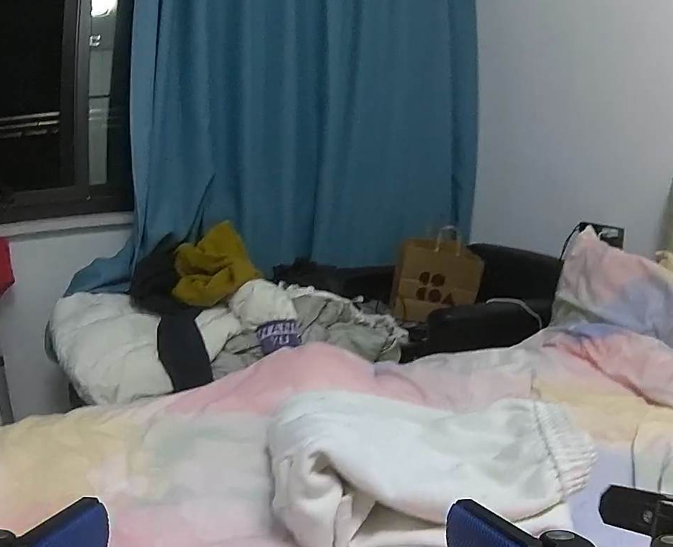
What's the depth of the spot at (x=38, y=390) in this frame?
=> About 156 cm.
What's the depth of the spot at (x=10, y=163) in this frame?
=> About 159 cm.
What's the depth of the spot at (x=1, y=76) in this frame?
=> About 152 cm.
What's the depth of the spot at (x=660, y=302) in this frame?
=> About 108 cm.
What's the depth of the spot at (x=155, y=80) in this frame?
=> About 154 cm.
